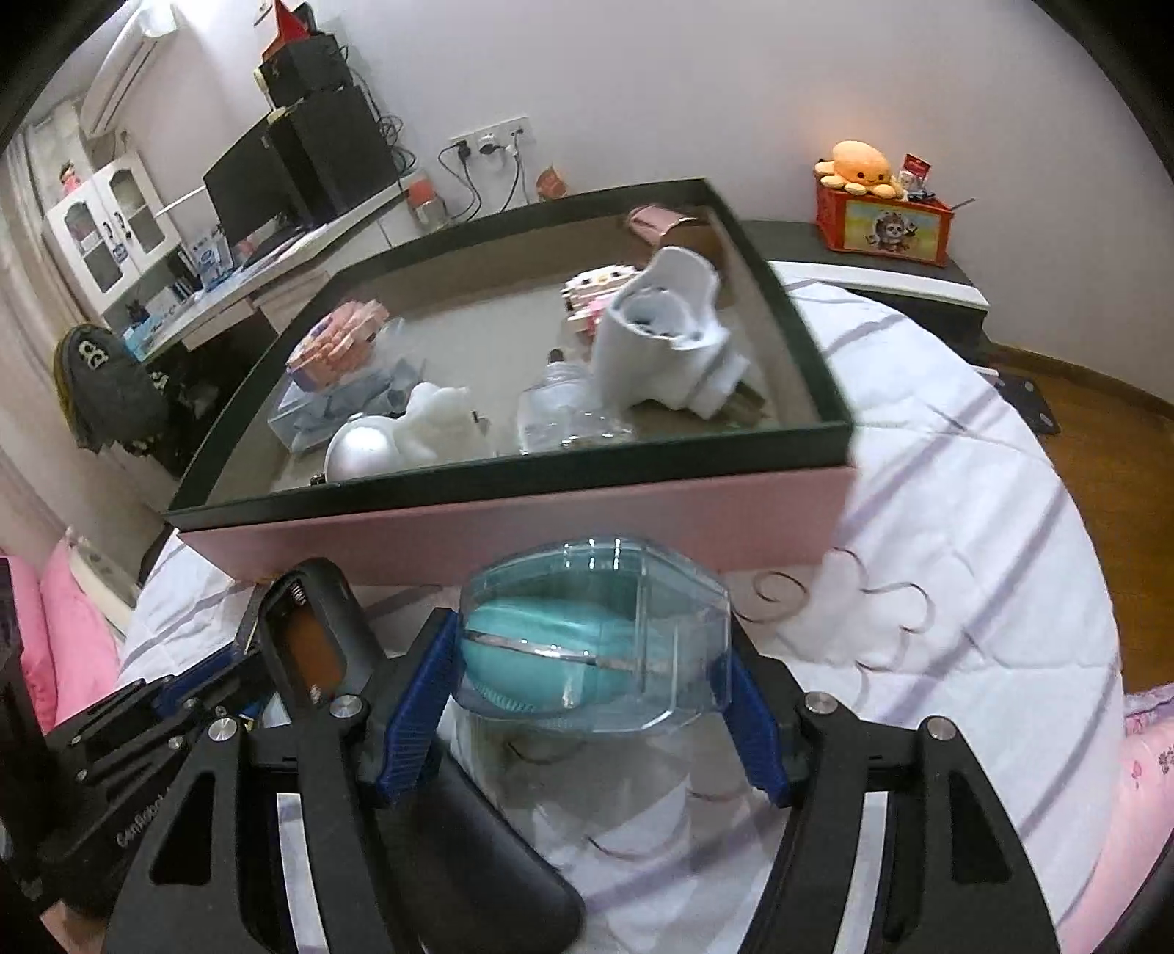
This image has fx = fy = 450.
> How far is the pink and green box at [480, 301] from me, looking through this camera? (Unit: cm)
About 28.9cm.
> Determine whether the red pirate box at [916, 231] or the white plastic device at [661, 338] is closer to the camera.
Should be the white plastic device.
